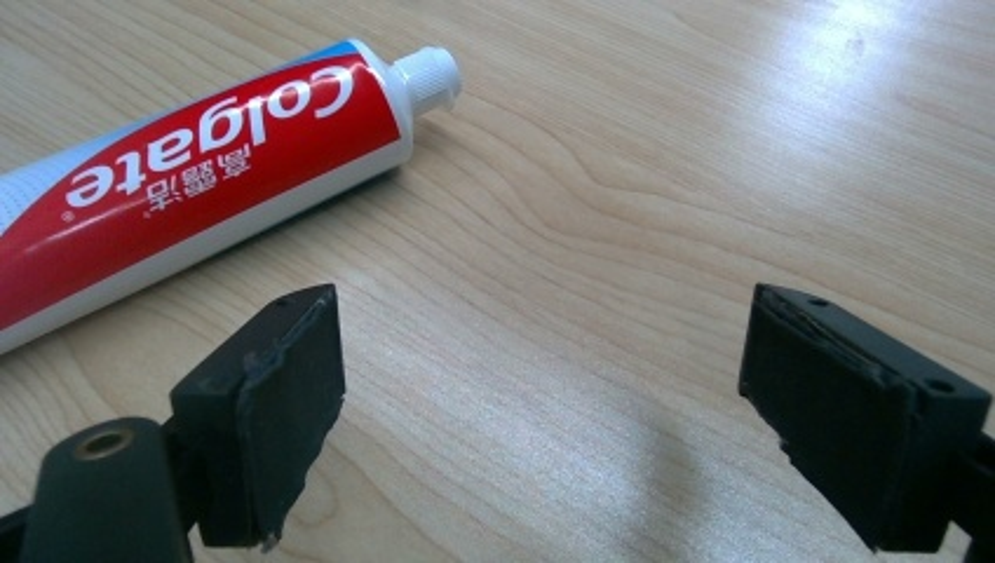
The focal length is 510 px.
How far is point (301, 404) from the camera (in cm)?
7.6
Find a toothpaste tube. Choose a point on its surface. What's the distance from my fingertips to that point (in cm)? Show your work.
Where the fingertips would meet: at (536, 310), depth ~ 11.2 cm
Toothpaste tube: at (130, 205), depth ~ 11.9 cm
Forward = object depth - fingertip depth = 11.9 - 11.2 = 0.7 cm
Right of the fingertips ~ -9.5 cm
Down from the fingertips ~ -2.4 cm
Straight-line distance = sqrt(forward**2 + right**2 + down**2) = sqrt(0.7**2 + (-9.5)**2 + (-2.4)**2) = 9.8 cm
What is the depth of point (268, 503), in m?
0.066
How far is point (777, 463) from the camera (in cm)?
11.8
